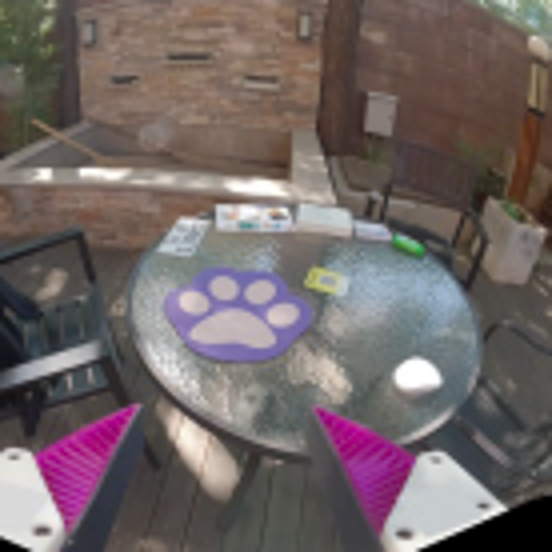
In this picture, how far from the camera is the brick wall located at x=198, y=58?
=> approximately 291.9 cm
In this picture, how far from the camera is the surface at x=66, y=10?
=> approximately 230.1 cm
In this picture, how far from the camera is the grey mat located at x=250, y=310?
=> approximately 65.7 cm
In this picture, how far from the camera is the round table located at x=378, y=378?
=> approximately 56.3 cm
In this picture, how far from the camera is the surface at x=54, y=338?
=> approximately 93.6 cm
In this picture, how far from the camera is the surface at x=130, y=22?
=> approximately 262.6 cm
